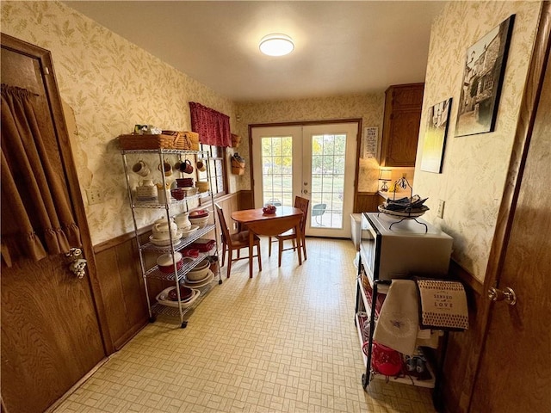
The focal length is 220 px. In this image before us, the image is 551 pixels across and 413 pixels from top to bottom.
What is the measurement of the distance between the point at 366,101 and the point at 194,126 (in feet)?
8.47

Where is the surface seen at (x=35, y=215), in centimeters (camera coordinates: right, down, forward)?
(-128, 5, 119)

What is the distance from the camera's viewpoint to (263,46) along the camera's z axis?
181 centimetres

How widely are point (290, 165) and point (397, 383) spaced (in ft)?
10.2

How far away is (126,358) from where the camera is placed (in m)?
1.70

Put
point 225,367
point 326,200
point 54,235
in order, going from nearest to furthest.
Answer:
point 54,235 → point 225,367 → point 326,200

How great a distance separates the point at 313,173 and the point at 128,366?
3306 millimetres

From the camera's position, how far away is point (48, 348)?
132 cm

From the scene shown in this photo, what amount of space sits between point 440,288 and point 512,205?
47 centimetres

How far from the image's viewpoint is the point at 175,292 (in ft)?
7.22

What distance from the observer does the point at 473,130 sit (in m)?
1.13

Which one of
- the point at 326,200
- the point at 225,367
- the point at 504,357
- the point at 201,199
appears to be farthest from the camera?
the point at 326,200

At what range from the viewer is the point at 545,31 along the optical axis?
2.52 feet

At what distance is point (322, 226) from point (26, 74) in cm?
377

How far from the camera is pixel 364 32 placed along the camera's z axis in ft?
5.61

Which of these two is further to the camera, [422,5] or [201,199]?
[201,199]

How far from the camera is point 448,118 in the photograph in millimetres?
1367

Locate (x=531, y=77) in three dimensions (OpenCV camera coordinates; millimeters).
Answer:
(951, -478, 824)

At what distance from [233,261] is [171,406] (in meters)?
1.69

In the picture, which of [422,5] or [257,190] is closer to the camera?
[422,5]

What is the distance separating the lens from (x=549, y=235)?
2.43ft

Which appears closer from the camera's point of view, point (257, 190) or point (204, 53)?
point (204, 53)

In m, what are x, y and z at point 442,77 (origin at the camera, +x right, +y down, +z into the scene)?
(1.09, -0.84, 1.45)
